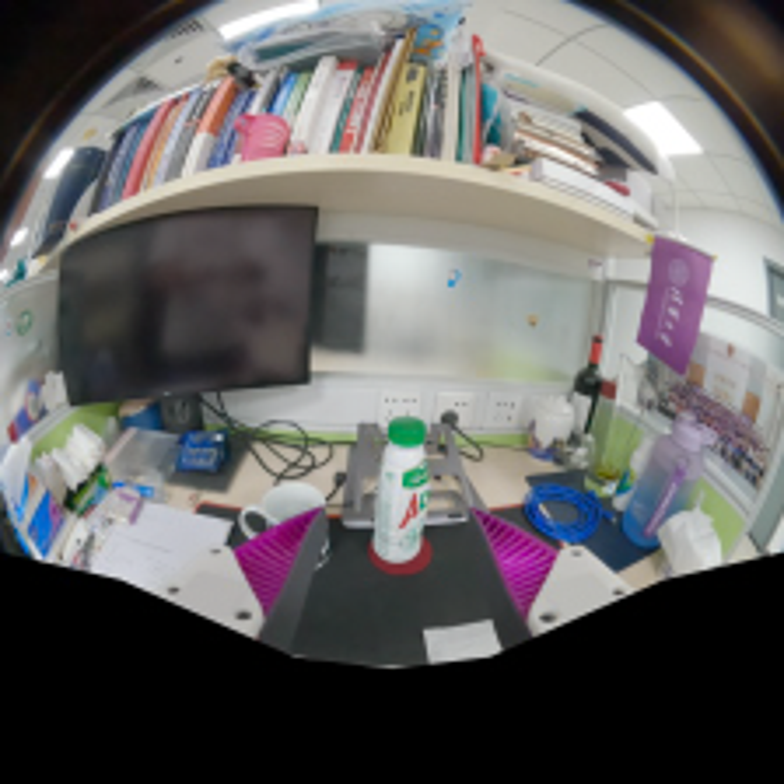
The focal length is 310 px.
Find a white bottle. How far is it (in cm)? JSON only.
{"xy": [404, 488], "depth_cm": 31.8}
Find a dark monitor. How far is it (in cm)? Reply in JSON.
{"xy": [204, 299], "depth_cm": 42.0}
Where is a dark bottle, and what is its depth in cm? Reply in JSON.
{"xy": [586, 383], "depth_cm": 58.0}
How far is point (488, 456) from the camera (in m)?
0.637
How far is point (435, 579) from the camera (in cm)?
34.0
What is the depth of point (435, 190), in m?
0.349
